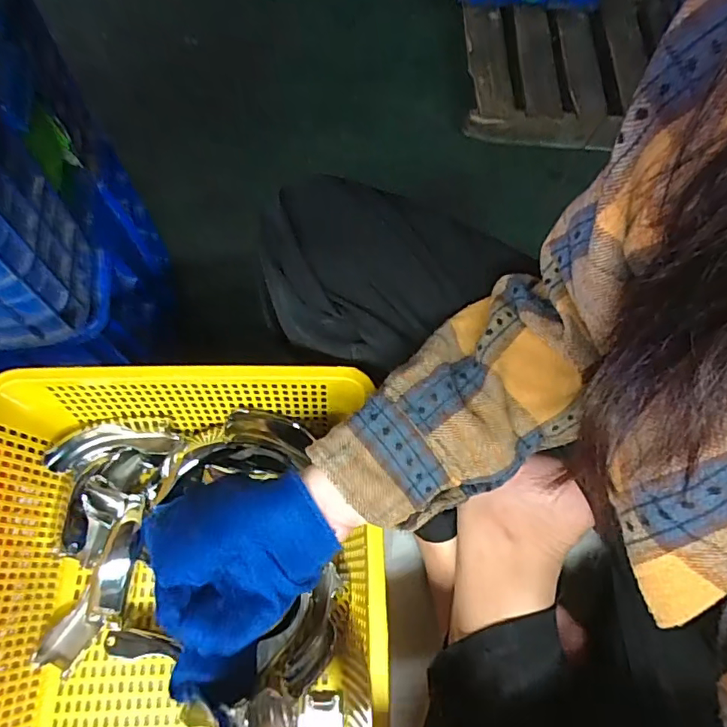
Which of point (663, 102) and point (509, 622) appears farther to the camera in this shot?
point (509, 622)

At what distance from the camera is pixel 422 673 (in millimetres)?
461

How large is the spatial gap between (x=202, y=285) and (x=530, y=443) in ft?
3.78

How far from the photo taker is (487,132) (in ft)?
4.36

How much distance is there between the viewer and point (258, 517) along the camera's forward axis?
33.7cm

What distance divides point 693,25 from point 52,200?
68.3 centimetres

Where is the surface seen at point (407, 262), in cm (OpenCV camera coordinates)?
(3.7, -8.5, 43.5)

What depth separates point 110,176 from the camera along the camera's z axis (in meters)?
0.88

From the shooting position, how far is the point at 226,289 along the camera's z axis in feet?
4.60

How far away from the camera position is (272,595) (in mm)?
367

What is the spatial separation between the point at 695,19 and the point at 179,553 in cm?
39.6

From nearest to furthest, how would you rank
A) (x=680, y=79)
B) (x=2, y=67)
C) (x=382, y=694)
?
(x=680, y=79)
(x=382, y=694)
(x=2, y=67)

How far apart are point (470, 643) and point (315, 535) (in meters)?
0.14

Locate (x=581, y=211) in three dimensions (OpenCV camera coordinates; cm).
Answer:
(13.6, -9.5, 32.3)

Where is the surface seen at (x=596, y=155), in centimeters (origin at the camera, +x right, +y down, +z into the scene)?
(61.6, -54.9, 137.3)

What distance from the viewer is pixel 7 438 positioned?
414mm

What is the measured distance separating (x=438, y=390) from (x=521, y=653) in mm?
190

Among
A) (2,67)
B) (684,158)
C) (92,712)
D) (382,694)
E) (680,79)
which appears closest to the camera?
(684,158)

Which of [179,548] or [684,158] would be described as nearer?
[684,158]

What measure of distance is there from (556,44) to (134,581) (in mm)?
1659

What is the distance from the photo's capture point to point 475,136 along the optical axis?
4.355 ft

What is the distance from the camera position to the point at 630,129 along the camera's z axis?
9.90 inches

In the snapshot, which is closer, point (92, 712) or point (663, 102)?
point (663, 102)
